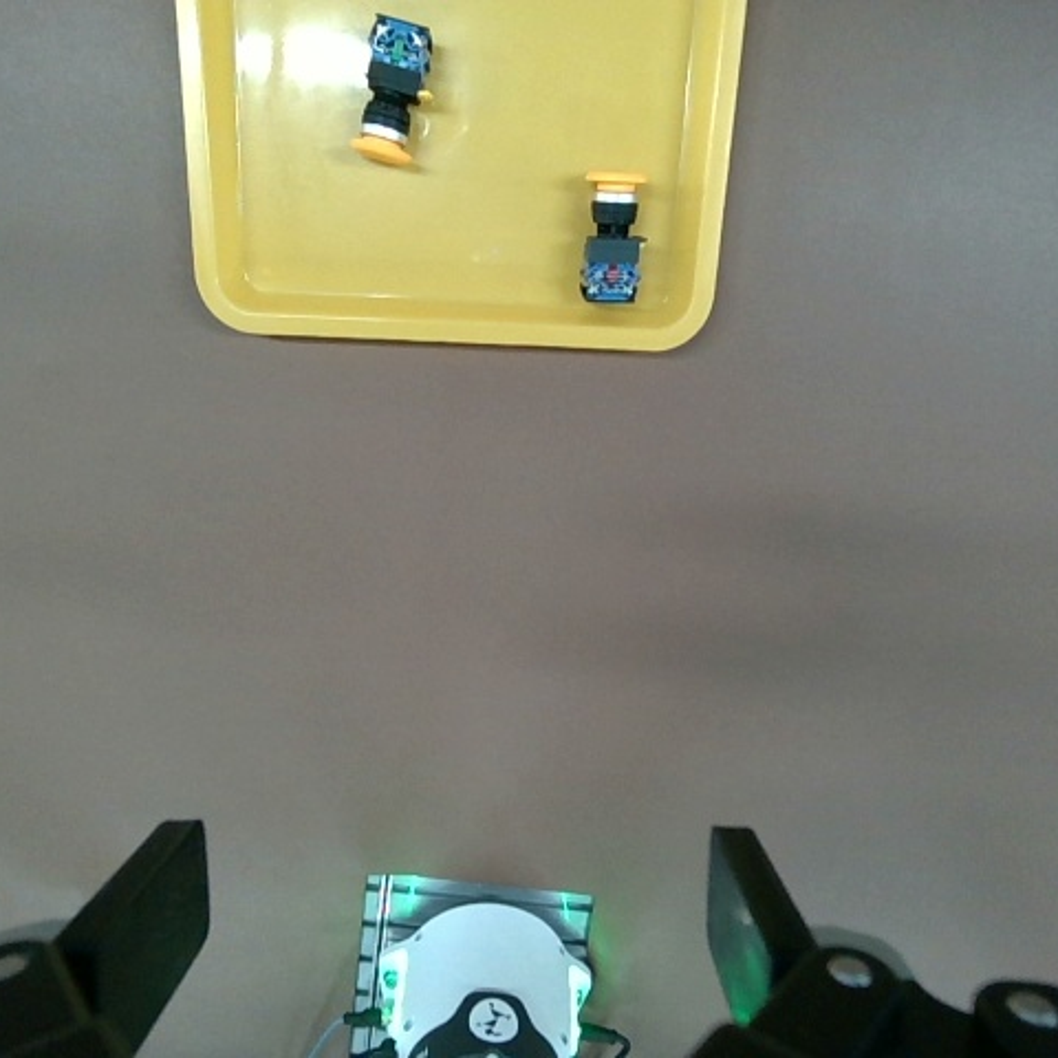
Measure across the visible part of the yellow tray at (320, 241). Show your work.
Actual span: about 33.4 cm
Opposite edges: (190, 175), (726, 175)
Apparent span = 726 - 190 = 536 px
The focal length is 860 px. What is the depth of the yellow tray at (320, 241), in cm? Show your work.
Distance = focal length * actual span / apparent span = 860 * 33.4 / 536 = 53.6 cm
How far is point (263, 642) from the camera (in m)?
0.651
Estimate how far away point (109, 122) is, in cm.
53.8
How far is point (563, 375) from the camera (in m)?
0.592
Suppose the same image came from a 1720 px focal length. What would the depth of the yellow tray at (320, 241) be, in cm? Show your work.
Distance = focal length * actual span / apparent span = 1720 * 33.4 / 536 = 107.2 cm
